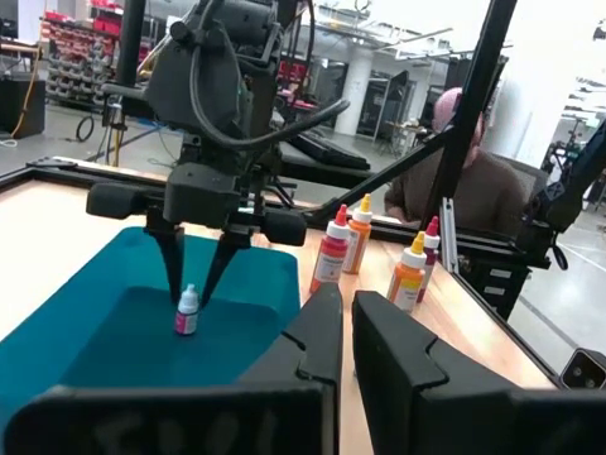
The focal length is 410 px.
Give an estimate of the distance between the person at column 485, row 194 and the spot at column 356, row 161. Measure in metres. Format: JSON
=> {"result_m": 0.40}
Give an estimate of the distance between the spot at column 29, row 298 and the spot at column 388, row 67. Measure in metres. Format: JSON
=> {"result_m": 4.51}
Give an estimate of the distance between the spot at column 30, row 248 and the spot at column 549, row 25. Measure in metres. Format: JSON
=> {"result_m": 4.64}
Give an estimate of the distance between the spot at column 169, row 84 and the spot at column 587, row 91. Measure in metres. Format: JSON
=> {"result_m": 5.05}
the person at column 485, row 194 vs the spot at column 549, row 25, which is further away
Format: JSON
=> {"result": "spot at column 549, row 25"}
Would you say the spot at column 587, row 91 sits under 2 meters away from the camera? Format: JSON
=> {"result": false}
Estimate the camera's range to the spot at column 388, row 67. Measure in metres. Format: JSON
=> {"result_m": 4.38}
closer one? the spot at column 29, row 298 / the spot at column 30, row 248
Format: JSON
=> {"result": "spot at column 29, row 298"}
